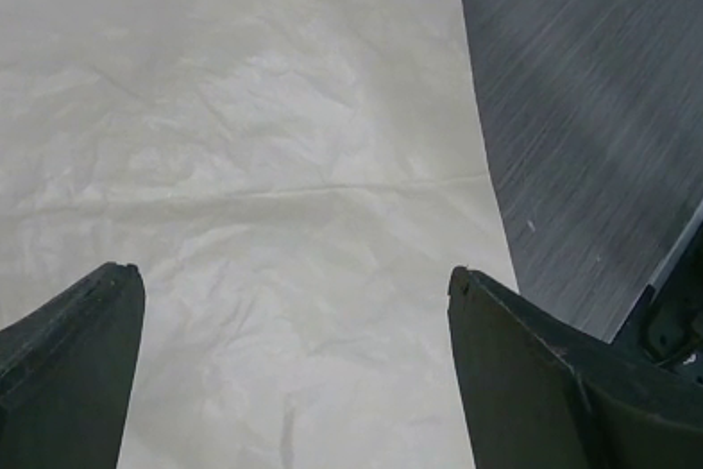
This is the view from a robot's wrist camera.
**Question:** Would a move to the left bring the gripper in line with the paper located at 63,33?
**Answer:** yes

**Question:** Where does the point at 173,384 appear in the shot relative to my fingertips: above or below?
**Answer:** below

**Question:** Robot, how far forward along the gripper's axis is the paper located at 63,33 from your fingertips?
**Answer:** roughly 24.4 cm

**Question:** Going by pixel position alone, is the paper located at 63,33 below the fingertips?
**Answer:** no

